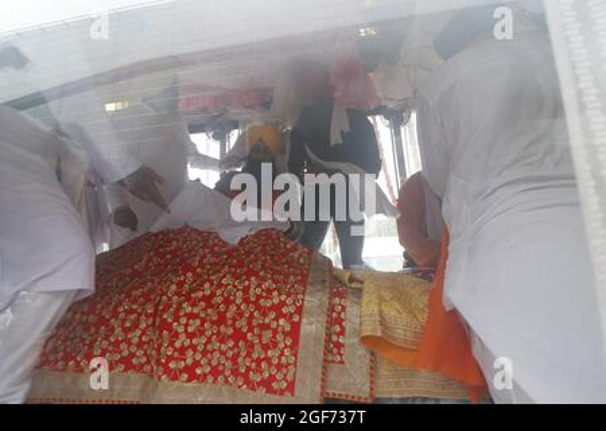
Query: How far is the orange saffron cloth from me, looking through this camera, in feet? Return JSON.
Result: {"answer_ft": 6.9}
